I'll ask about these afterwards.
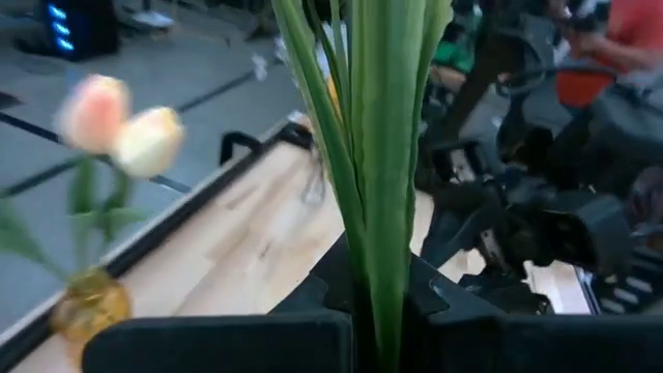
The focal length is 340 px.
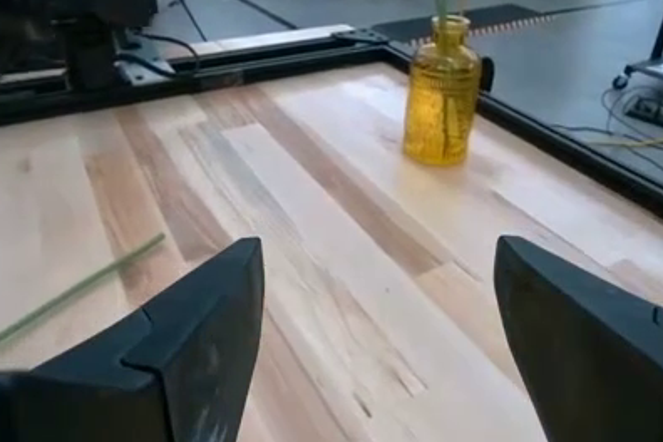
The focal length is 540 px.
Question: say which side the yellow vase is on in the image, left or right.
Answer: right

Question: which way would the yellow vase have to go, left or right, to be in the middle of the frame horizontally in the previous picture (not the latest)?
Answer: right

